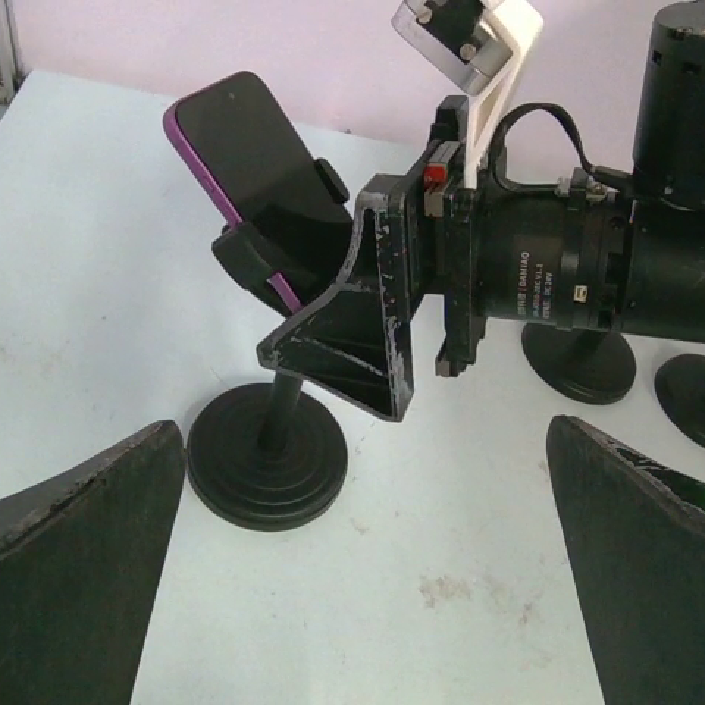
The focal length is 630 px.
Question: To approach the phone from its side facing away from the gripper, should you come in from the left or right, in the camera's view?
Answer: left

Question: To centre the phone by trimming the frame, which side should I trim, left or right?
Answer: right

